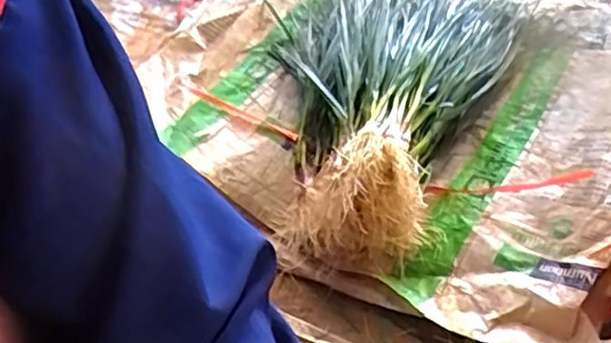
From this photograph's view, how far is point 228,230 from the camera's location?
0.31 m

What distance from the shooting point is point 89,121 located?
24.3 centimetres

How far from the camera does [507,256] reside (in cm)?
84.4

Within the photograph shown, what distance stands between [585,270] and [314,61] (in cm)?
55.2

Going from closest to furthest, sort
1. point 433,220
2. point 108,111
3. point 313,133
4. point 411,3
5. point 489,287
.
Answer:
1. point 108,111
2. point 489,287
3. point 433,220
4. point 313,133
5. point 411,3

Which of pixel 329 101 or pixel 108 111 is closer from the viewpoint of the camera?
pixel 108 111

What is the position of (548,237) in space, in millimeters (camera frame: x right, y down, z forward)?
(328, 89, 837)

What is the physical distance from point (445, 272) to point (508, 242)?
97 mm

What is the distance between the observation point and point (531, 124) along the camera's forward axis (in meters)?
0.96

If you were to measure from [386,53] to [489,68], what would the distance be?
0.17 m

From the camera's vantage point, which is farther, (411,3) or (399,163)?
(411,3)

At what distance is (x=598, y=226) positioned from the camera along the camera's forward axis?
2.602ft

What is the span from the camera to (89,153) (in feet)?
0.80

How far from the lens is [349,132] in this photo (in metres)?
0.89

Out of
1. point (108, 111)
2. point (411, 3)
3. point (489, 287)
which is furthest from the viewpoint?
point (411, 3)

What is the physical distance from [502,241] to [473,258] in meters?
0.05

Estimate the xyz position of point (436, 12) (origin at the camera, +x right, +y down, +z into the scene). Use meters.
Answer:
(0.217, -0.263, 1.047)

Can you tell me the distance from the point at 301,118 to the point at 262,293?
0.72 meters

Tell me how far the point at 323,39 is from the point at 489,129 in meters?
0.32

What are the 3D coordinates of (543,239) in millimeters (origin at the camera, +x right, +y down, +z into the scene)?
(323, 92, 840)

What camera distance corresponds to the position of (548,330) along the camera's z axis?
754 millimetres

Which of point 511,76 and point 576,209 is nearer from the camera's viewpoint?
point 576,209

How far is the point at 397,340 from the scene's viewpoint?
32.74 inches
